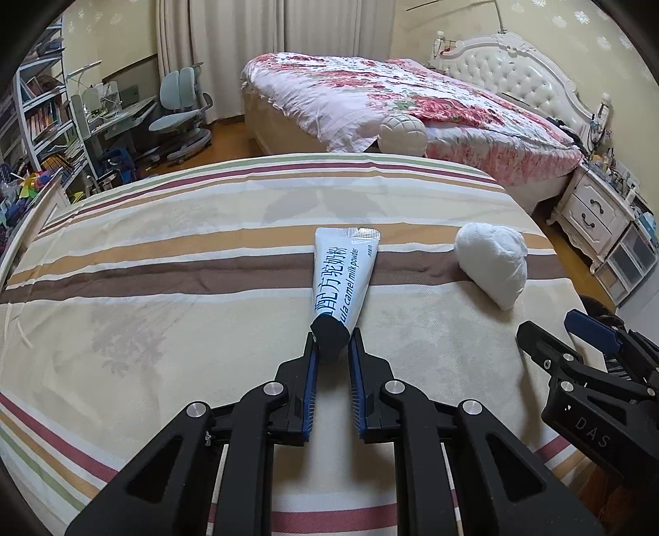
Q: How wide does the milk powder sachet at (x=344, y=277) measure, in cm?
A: Around 2.8 cm
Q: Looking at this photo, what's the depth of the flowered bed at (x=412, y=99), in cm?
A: Around 49.6 cm
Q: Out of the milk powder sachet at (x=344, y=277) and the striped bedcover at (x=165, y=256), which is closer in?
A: The milk powder sachet
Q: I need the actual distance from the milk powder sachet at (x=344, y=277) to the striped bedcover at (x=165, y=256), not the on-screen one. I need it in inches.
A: Around 5.7 in
